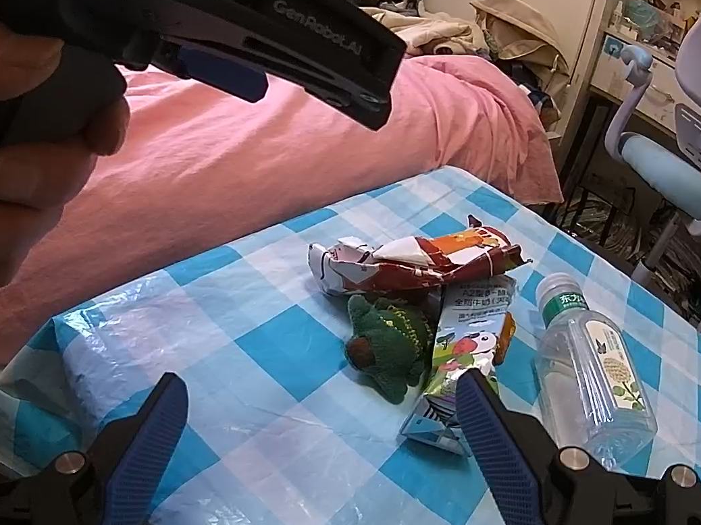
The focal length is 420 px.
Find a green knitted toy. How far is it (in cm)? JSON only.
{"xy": [390, 346], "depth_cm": 23.3}
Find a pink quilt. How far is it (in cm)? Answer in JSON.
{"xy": [206, 169], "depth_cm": 32.8}
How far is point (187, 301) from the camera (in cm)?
26.0
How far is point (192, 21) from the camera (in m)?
0.08
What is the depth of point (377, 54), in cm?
9.8
